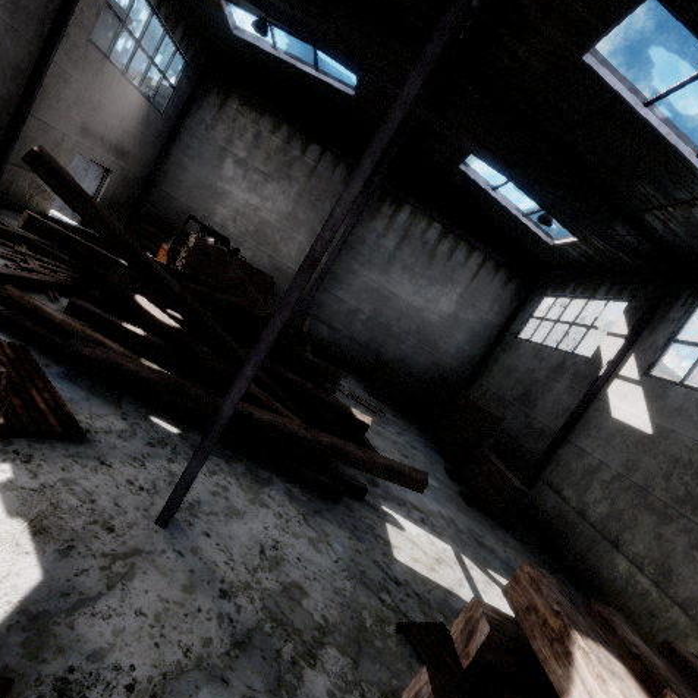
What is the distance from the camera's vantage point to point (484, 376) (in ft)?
66.1

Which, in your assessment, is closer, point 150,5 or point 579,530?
point 579,530

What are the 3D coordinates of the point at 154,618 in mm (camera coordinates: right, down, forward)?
(-1431, 1983, 3310)

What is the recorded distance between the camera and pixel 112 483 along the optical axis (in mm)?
4475

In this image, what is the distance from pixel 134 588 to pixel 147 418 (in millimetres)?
2993

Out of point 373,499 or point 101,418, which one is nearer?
point 101,418

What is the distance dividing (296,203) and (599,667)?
64.0ft

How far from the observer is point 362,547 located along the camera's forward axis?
611 cm

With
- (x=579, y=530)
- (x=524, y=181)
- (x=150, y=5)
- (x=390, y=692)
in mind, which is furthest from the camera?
(x=150, y=5)

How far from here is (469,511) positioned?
10634 mm

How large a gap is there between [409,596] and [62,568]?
3961 millimetres

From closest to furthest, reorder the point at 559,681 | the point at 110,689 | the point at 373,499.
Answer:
the point at 559,681 < the point at 110,689 < the point at 373,499

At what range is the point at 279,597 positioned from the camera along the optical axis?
427cm

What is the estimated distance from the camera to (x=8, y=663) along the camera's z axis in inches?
98.4

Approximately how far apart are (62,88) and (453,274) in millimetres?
14686

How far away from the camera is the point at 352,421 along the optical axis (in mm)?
8296

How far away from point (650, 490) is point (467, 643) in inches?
372

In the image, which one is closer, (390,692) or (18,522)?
(18,522)

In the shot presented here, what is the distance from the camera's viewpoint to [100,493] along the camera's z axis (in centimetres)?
425

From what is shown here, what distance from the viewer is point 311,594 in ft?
15.0

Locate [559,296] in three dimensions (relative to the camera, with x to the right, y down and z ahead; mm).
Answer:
(7985, -1938, 18146)

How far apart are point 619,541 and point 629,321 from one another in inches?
255

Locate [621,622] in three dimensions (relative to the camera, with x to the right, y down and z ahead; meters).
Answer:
(1.41, 1.42, 2.37)
